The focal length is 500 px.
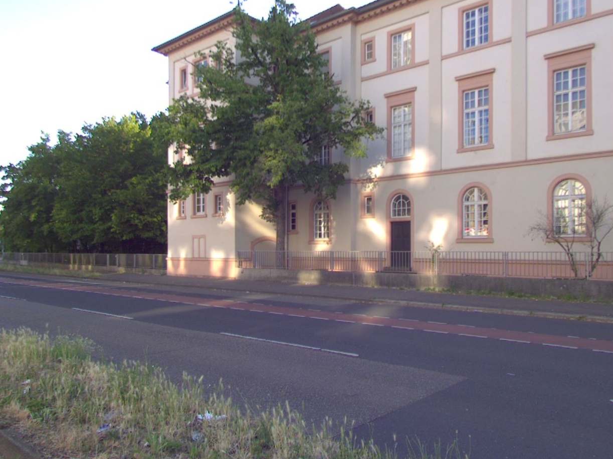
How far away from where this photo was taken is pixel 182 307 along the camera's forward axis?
13.6m

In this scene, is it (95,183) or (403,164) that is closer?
(403,164)

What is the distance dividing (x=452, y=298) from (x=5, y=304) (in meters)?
13.2

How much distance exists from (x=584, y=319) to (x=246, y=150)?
1515 cm

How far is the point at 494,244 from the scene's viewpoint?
20516mm

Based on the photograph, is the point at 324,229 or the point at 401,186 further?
the point at 324,229

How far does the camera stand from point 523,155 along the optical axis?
65.3ft

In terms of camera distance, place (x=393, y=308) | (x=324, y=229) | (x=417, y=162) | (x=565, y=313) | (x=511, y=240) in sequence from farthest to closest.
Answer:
(x=324, y=229) > (x=417, y=162) > (x=511, y=240) > (x=393, y=308) > (x=565, y=313)

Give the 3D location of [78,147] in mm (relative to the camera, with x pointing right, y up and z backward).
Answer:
(-17166, 5963, -37171)

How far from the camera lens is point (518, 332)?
31.3 feet

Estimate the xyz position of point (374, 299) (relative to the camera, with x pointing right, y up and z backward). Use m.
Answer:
(2.13, -2.15, -15.83)

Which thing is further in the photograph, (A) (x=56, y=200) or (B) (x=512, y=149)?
(A) (x=56, y=200)

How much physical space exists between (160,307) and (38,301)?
4.26 metres

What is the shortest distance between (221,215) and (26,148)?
20989 millimetres

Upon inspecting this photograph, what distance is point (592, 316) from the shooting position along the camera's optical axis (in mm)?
11793

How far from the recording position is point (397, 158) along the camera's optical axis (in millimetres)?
23691

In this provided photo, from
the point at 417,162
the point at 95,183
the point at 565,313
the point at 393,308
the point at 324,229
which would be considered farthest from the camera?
the point at 95,183

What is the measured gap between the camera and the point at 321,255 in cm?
2578

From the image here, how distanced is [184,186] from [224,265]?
4.73 m

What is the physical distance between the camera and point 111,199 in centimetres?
3245

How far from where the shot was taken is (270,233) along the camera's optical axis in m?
26.5

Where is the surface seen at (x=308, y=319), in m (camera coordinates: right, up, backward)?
(0.03, -1.93, -11.02)

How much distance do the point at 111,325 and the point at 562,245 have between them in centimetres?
1614
